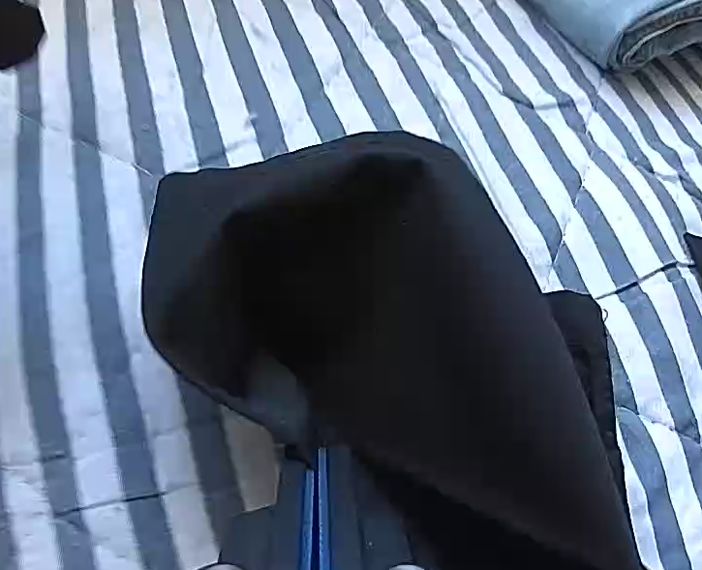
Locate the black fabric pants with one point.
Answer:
(390, 315)

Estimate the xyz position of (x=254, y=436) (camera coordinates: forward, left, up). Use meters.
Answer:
(0.152, 0.025, -0.040)

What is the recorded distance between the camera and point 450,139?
0.213m

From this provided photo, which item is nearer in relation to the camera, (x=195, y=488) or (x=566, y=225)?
(x=195, y=488)

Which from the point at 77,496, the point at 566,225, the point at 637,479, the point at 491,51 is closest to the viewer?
the point at 77,496

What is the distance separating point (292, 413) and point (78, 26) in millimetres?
195

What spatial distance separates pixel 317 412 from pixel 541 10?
23.2cm

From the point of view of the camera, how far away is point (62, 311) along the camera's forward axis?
0.160 meters

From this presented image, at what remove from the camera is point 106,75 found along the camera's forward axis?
206 mm

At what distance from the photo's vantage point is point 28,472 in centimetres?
13.6

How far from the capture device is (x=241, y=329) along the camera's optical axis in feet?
0.425

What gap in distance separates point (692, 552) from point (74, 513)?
0.185 metres

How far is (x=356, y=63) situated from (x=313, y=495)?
177 millimetres

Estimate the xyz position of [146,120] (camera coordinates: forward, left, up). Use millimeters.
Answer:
(198, 72, 59)

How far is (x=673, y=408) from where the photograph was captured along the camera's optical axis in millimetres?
176

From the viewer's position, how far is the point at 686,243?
0.210 meters

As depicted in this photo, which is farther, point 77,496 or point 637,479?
point 637,479

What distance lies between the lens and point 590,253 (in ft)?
0.654
